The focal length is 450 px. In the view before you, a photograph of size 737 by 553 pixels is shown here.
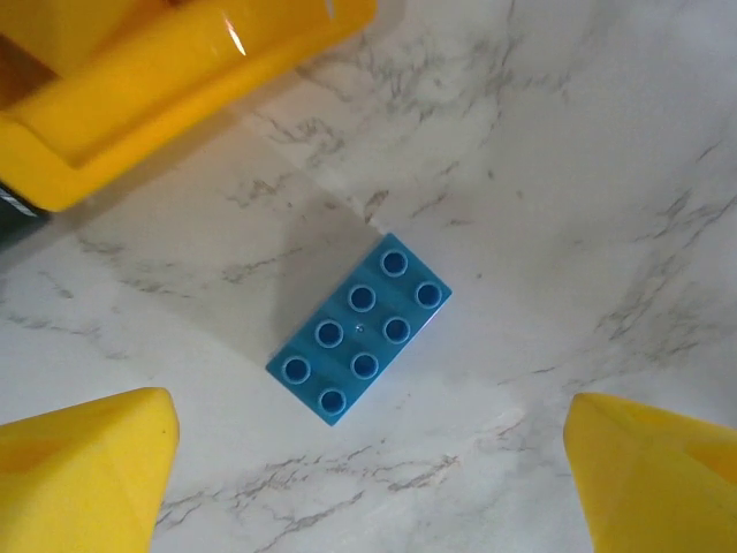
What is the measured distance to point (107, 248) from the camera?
0.532 ft

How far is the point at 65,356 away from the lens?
0.16 meters

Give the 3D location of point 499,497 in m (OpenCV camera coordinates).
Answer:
(0.054, 0.091, 0.183)

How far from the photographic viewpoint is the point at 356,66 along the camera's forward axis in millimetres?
173

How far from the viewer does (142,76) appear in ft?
0.41

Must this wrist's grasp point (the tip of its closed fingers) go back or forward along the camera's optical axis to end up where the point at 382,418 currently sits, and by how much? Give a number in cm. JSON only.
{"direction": "forward", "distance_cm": 8.1}

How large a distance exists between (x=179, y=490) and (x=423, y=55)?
0.19m

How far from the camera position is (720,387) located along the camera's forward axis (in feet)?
0.64

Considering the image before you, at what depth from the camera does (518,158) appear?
0.596 ft

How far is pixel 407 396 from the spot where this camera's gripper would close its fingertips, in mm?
85

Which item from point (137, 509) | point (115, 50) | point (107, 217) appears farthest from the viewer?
point (107, 217)

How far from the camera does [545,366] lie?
0.606 feet

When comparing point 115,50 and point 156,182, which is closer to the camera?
point 115,50

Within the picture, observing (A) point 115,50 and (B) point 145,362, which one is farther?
(B) point 145,362

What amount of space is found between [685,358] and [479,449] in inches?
3.90

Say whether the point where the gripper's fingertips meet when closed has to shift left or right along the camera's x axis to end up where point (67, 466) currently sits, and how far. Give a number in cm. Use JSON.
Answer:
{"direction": "left", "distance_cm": 4.4}

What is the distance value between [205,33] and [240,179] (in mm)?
53

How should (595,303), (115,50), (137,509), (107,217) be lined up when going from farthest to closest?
1. (595,303)
2. (107,217)
3. (115,50)
4. (137,509)

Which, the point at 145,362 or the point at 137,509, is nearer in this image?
the point at 137,509

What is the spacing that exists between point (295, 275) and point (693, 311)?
6.72 inches

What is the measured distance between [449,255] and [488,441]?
77mm

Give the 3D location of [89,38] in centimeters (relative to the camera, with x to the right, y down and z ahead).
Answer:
(-7.9, -6.7, 12.7)

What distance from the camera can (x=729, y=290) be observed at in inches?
7.68

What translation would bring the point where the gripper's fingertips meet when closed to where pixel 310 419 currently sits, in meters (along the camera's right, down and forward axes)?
(-0.023, 0.026, 0.077)

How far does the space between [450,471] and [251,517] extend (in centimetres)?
7.9

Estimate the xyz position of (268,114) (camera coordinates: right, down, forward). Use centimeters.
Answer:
(-3.7, -6.0, 16.9)

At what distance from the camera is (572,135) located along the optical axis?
0.605 ft
